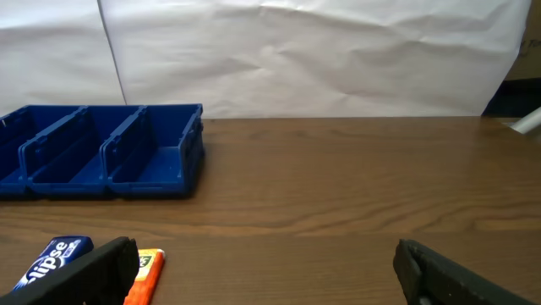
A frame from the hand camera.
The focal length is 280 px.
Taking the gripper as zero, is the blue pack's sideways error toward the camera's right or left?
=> Left
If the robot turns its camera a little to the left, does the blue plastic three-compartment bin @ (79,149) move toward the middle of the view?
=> Yes
